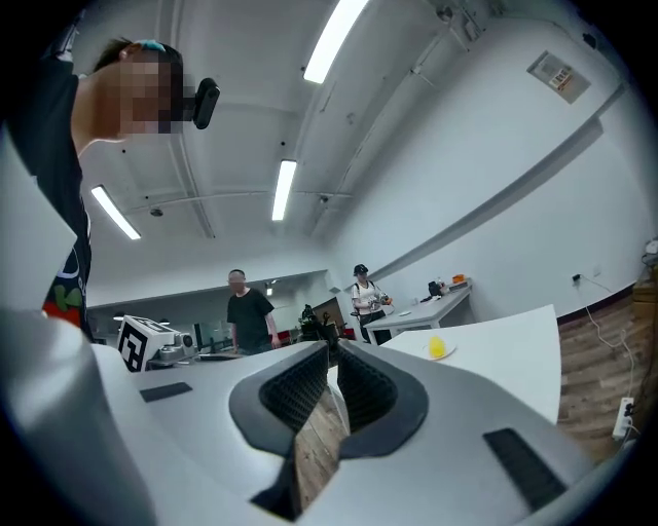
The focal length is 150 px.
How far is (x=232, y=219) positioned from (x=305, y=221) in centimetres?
169.3

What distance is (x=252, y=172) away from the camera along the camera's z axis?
7.134ft

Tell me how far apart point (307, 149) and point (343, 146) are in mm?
613

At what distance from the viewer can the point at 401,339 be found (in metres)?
0.792

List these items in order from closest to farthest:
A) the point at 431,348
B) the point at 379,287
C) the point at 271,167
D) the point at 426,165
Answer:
the point at 431,348, the point at 426,165, the point at 271,167, the point at 379,287

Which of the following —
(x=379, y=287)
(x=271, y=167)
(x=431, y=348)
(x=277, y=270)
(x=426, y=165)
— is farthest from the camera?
(x=277, y=270)

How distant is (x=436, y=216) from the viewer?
1.654 m

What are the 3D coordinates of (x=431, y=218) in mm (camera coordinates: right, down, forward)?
(1273, -549, 1716)

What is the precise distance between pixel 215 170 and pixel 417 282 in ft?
11.583

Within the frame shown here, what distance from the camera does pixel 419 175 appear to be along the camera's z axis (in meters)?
1.710

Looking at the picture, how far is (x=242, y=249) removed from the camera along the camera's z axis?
10.862 ft

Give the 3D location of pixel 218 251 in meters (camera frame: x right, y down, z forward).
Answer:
(-2.523, -0.243, 3.080)

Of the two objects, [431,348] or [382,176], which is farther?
[382,176]

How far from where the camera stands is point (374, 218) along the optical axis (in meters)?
2.587

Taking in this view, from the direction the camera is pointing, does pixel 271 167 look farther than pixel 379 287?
No

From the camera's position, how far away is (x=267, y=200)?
2.816m

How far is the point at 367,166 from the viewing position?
243.7 centimetres

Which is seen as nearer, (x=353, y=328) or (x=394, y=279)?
(x=394, y=279)

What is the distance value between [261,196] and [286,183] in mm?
993

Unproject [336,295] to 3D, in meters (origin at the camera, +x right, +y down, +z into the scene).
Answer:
(0.179, 0.887, 4.051)

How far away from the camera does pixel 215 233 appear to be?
3.083 meters

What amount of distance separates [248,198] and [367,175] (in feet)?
7.337

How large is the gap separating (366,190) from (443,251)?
5.446ft
